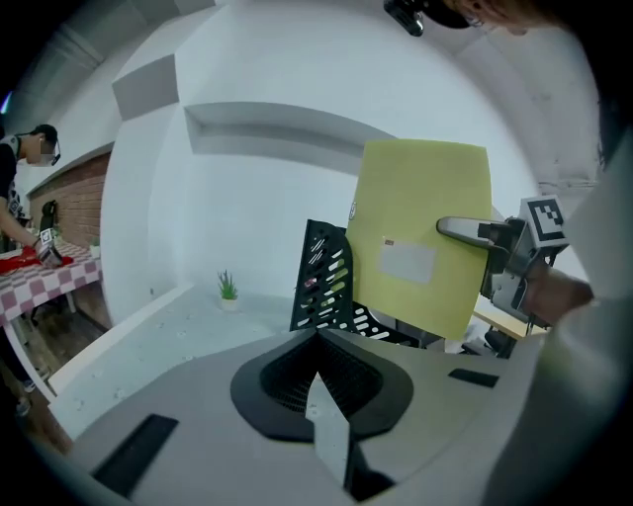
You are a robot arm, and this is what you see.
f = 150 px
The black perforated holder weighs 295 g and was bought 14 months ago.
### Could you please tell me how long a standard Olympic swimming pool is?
A standard Olympic swimming pool is 50 metres long.

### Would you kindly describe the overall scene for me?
A wide-angle view shows a bright room with white walls, where a gripper on the right holds a flat yellow item beside a black perforated holder. At the left, a person in a dark cap leans over a table with a checkered cloth, near a brick wall.

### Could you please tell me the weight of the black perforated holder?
It weighs 295 g.

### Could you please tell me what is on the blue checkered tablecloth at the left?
The checkered tablecloth is actually pinkish-purple and white rather than blue, and there is something red on it.

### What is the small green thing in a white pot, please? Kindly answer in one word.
Plant

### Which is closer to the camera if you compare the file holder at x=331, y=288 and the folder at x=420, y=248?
folder

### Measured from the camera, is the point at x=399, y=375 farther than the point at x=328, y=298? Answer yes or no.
no

